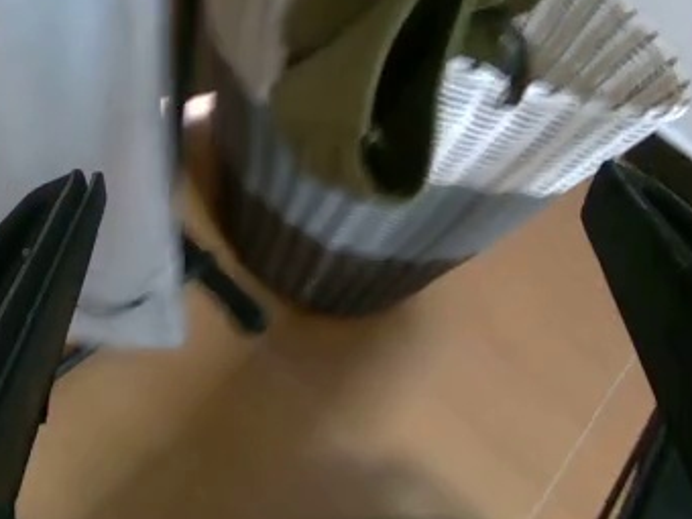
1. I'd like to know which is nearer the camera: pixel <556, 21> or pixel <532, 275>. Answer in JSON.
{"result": "pixel <556, 21>"}
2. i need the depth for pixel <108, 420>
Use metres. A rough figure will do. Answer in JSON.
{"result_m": 0.78}
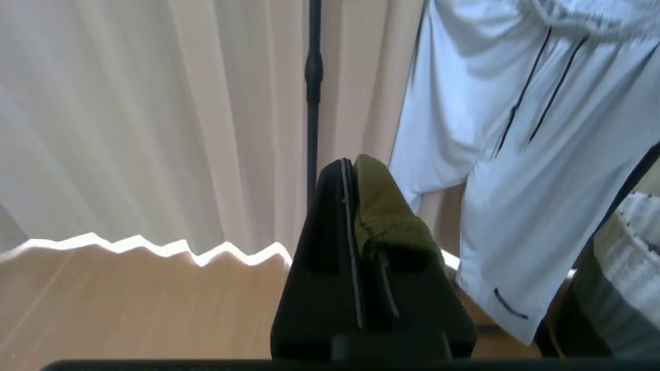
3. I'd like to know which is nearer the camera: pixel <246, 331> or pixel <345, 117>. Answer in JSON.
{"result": "pixel <345, 117>"}
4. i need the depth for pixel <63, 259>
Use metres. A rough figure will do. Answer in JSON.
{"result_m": 1.27}
